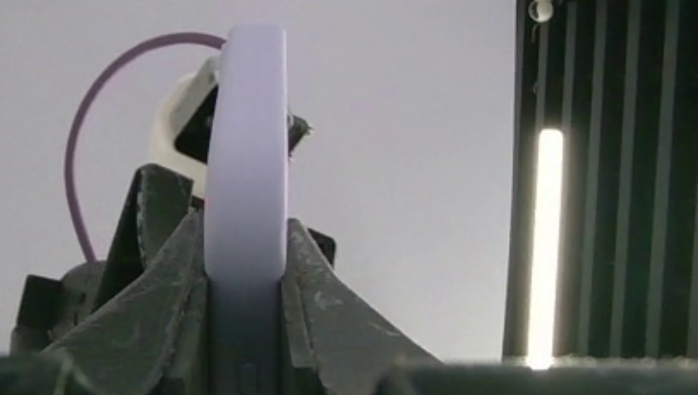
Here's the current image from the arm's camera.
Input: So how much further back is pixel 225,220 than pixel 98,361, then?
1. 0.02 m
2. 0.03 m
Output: 2.
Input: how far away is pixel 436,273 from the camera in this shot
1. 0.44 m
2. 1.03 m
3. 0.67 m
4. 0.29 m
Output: 2.
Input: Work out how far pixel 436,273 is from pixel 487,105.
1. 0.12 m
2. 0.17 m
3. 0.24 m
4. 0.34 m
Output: 3.
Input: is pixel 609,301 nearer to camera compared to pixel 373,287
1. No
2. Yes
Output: 1.
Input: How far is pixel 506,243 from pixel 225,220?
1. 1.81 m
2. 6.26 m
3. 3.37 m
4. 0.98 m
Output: 4.
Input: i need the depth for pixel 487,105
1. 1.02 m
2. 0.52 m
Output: 1.
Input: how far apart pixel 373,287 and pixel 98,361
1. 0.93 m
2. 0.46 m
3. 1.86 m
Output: 1.
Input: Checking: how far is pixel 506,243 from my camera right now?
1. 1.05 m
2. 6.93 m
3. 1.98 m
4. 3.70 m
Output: 1.
